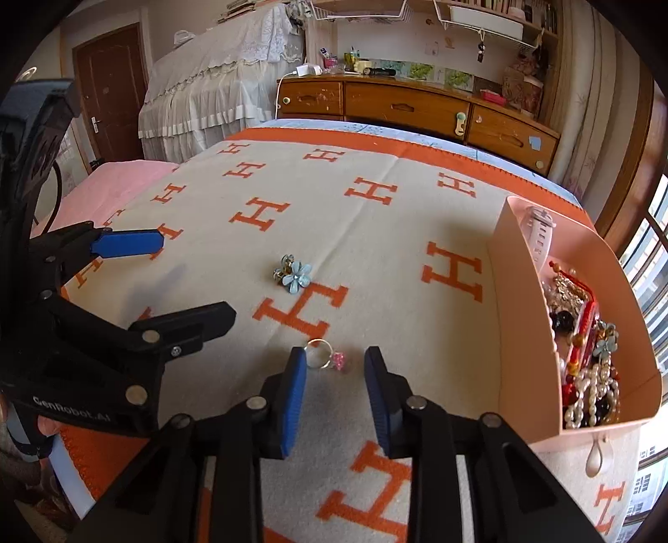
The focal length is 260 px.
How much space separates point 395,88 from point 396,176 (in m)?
0.76

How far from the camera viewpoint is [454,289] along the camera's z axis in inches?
6.20

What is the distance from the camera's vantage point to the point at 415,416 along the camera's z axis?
71 millimetres

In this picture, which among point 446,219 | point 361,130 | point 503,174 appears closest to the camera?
point 446,219

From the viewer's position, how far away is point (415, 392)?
0.12 m

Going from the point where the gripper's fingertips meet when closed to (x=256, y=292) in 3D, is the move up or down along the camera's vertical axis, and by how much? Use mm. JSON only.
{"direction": "up", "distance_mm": 34}

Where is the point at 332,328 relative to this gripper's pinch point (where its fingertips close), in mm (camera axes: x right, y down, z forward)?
(-2, -14, 13)

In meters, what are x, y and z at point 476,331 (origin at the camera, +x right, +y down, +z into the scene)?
(0.086, 0.026, 0.137)

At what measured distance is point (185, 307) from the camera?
153 millimetres

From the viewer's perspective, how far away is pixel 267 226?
8.10 inches

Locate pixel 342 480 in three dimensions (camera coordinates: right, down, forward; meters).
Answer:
(0.003, 0.086, 0.090)

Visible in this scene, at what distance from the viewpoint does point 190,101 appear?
3.316ft

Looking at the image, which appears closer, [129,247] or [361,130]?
[129,247]

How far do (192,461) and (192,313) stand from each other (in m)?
0.06

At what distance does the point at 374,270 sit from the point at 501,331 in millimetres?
94

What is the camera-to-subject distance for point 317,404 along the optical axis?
115 millimetres

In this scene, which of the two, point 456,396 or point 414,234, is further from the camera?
point 414,234

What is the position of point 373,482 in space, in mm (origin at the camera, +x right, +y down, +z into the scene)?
(17, 87, 89)

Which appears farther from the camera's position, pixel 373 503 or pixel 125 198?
pixel 125 198

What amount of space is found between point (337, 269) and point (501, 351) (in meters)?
0.12

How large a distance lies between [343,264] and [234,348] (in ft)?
0.29

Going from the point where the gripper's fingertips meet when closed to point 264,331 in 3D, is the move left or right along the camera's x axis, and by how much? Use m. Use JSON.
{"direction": "left", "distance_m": 0.042}

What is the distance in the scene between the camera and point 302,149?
12.72 inches

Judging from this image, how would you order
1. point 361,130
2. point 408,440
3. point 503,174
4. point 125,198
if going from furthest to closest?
point 125,198
point 361,130
point 503,174
point 408,440

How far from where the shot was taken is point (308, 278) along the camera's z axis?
16.3 cm

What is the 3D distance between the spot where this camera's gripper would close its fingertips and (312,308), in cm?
3.6

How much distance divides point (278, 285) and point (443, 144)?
39.0 cm
